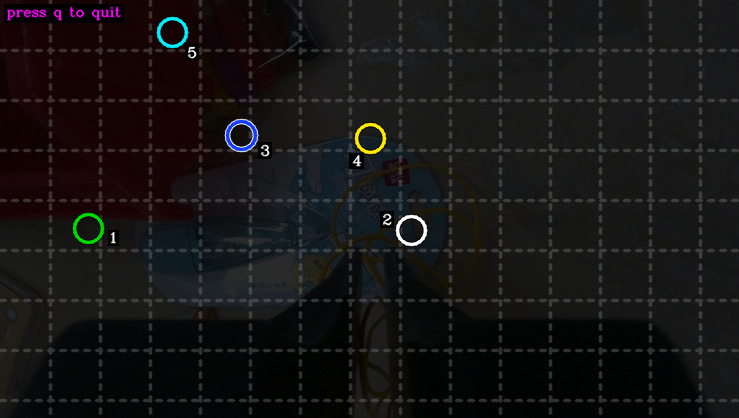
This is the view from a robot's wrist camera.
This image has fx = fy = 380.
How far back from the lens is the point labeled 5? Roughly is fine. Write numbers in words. One hundred fifty-two millimetres.
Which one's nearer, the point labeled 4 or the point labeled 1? The point labeled 4.
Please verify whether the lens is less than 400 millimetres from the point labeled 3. Yes.
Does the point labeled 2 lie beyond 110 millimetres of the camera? Yes.
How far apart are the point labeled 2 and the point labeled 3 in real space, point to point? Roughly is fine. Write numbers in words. Ninety-eight millimetres.
